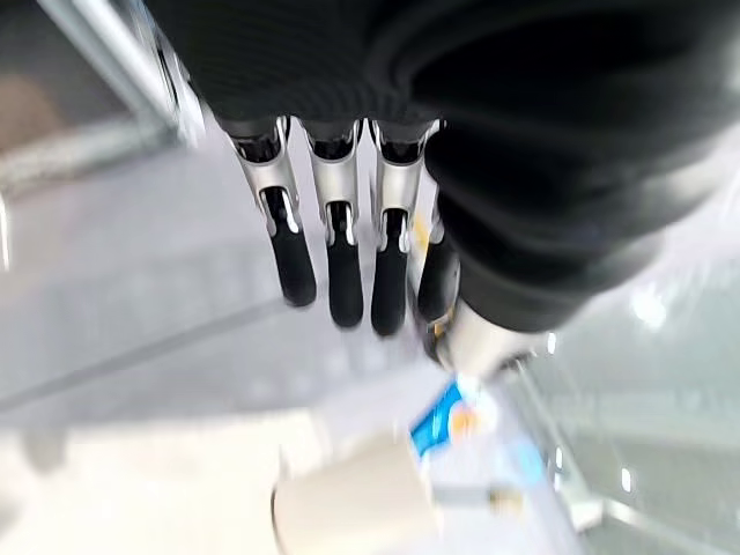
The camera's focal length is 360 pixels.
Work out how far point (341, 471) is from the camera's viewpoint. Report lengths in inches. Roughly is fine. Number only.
12
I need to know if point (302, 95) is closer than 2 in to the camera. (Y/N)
N
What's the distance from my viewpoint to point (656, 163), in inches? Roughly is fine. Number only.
2
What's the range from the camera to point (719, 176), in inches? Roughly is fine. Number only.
2
